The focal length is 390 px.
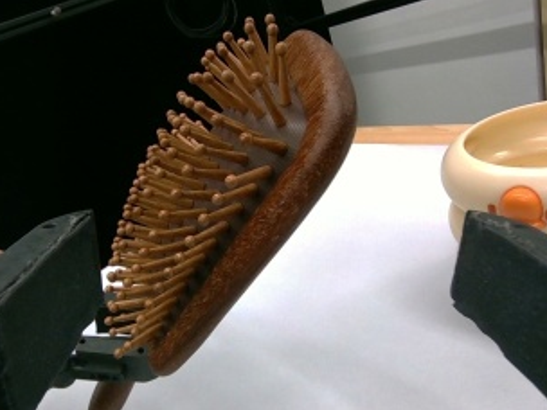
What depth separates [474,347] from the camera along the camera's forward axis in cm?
22.9

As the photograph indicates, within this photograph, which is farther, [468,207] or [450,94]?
[450,94]

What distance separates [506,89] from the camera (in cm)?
133.0

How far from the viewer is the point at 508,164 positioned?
9.42 inches

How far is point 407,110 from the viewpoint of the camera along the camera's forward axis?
5.233ft

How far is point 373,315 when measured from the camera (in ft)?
0.892

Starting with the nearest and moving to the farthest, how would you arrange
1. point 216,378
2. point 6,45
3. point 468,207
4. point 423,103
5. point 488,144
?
point 468,207, point 488,144, point 216,378, point 6,45, point 423,103

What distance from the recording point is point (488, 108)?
1.401m

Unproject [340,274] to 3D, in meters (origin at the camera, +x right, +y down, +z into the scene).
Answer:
(0.053, 0.055, 0.320)

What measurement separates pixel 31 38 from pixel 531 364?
1293 millimetres

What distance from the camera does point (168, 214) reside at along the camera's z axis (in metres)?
0.123

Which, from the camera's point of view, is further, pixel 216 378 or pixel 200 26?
pixel 200 26

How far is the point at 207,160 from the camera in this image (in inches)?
4.67

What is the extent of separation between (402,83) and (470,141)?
1431 millimetres

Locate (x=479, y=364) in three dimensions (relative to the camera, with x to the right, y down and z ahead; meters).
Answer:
(0.110, 0.085, 0.220)

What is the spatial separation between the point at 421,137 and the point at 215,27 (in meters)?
1.140

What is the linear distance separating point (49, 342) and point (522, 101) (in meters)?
1.551

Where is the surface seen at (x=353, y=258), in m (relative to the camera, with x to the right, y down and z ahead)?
(0.065, 0.044, 0.332)

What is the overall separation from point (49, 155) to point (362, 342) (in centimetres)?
117.3

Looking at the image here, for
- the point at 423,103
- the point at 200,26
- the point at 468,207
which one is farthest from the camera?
the point at 423,103

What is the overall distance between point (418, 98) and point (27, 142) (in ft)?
4.487

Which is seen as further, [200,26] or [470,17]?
[200,26]

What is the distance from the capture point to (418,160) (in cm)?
43.7
